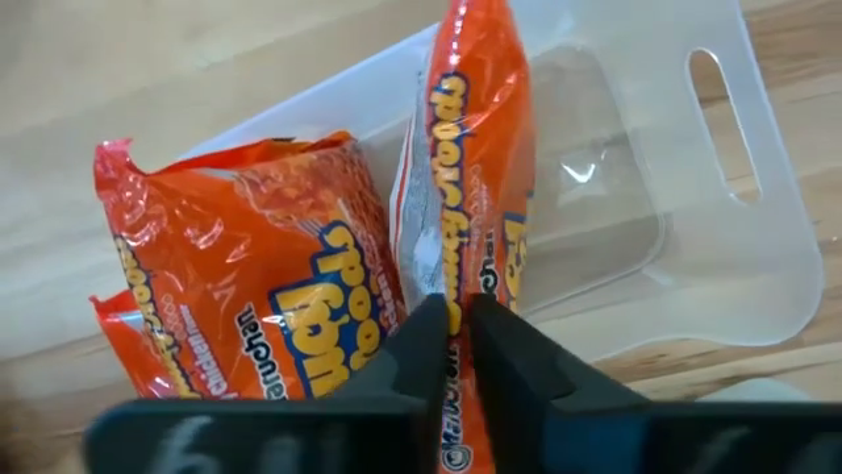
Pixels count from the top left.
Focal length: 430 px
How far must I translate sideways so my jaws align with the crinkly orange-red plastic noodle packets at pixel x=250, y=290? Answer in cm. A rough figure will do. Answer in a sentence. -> The lateral shift required before the jaws line up with the crinkly orange-red plastic noodle packets at pixel x=250, y=290 is 6 cm left.
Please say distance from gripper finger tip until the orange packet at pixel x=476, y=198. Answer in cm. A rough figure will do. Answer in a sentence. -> The orange packet at pixel x=476, y=198 sits 3 cm from the gripper's fingertips.
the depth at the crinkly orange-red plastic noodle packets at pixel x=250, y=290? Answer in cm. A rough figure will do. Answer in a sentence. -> Relative to the camera, the crinkly orange-red plastic noodle packets at pixel x=250, y=290 sits at a depth of 13 cm.
